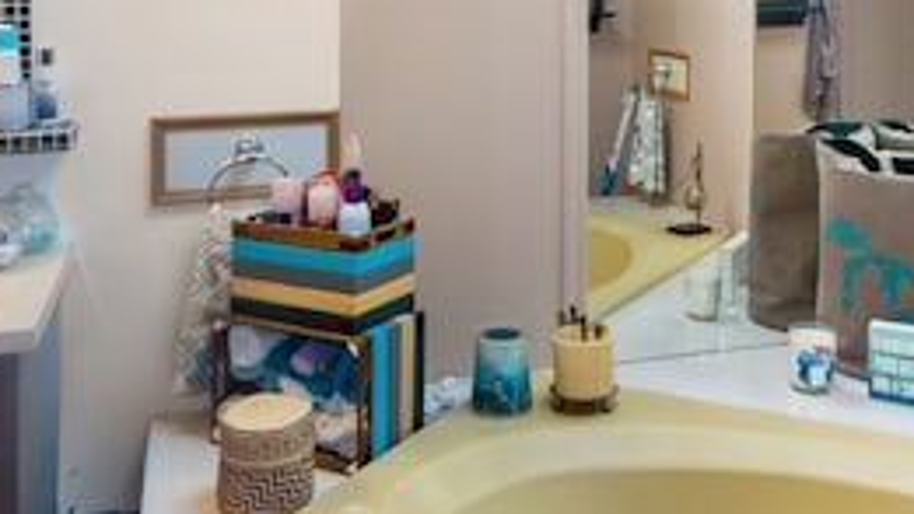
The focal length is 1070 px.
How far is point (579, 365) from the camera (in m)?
2.023
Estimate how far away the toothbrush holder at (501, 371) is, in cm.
199.5
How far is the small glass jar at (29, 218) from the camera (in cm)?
193.5
